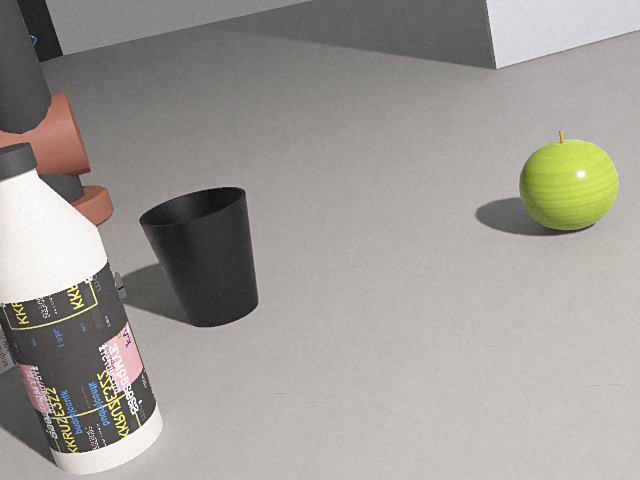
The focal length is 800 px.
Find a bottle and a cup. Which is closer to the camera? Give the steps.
Bottle: at (69, 326), depth: about 44.6 cm
Cup: at (206, 254), depth: about 60.6 cm
Comparison: 44.6 < 60.6
Closer to the camera: bottle
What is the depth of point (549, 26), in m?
1.393
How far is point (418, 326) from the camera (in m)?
0.556
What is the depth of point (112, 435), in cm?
47.0
